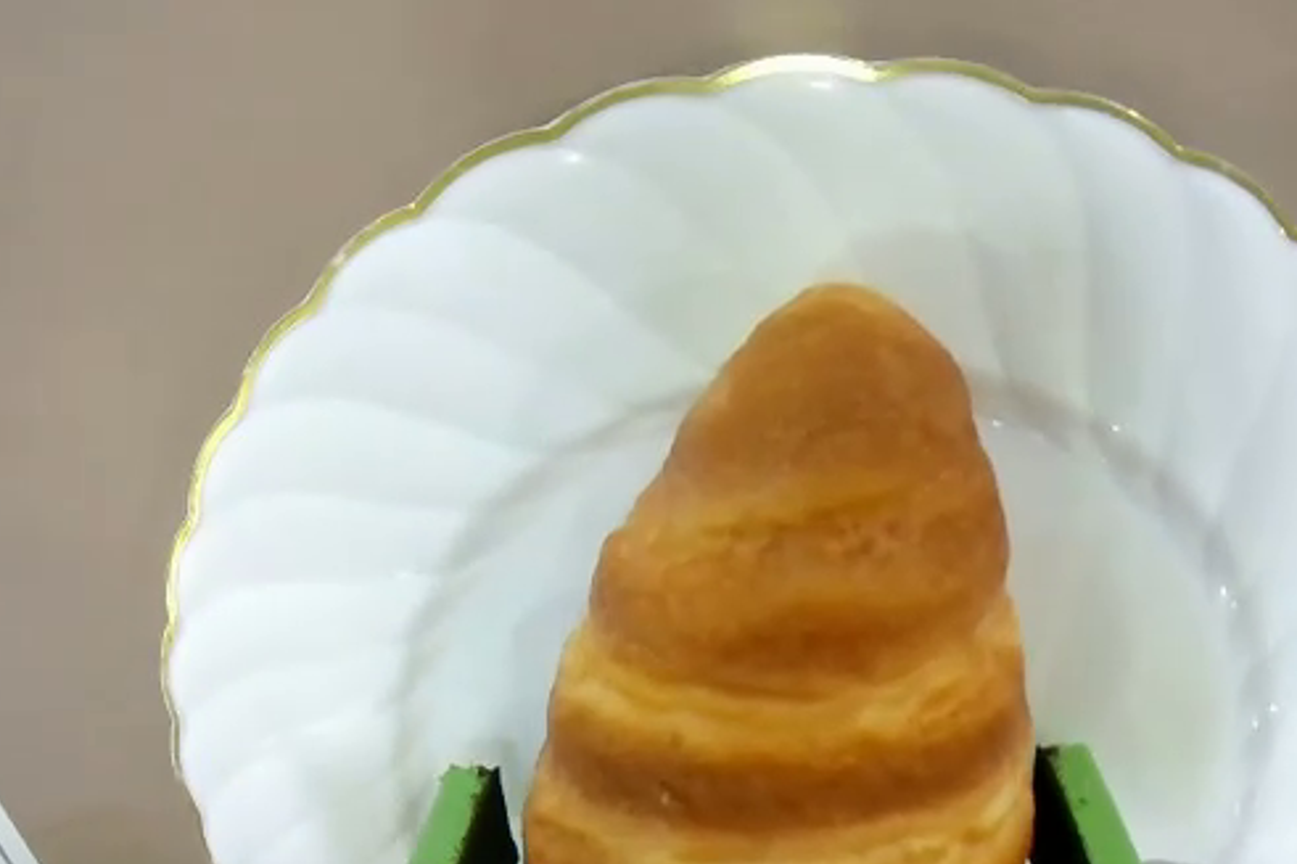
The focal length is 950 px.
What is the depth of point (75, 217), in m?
0.128
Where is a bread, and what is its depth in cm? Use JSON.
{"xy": [785, 661], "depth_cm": 10.1}
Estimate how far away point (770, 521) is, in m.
0.101
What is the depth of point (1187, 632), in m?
0.132
